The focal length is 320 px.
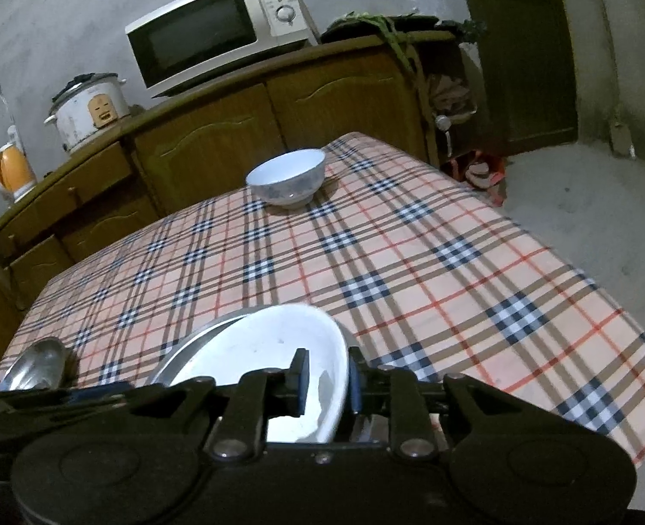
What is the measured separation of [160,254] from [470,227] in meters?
0.482

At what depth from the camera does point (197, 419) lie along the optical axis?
6.8 cm

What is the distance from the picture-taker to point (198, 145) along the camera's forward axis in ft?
2.432

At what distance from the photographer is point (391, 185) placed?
18.16 inches

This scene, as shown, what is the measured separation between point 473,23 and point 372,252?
3.071 feet

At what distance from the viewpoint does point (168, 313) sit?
36.0cm

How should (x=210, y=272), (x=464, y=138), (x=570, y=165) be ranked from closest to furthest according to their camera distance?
(x=210, y=272), (x=464, y=138), (x=570, y=165)

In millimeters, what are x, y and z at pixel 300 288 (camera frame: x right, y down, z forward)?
(-23, 26, 328)

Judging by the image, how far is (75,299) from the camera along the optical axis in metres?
0.486

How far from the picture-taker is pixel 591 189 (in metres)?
1.088

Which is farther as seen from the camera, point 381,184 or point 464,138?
point 464,138

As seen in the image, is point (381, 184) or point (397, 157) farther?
point (397, 157)

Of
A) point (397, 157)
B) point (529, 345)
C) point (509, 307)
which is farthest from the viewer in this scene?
point (397, 157)

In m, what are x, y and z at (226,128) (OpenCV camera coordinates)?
(-0.241, -0.338, 0.732)

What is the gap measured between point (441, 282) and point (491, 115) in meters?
1.562

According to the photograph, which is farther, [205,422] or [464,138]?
[464,138]

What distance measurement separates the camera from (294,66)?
0.680 meters

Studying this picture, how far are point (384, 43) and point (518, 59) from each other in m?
1.167

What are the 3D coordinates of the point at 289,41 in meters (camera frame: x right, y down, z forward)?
(-0.087, -0.587, 0.698)

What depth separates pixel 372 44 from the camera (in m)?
0.661

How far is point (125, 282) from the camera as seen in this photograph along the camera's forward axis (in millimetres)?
467

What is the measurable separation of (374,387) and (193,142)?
0.805 metres

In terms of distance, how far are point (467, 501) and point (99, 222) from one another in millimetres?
1028
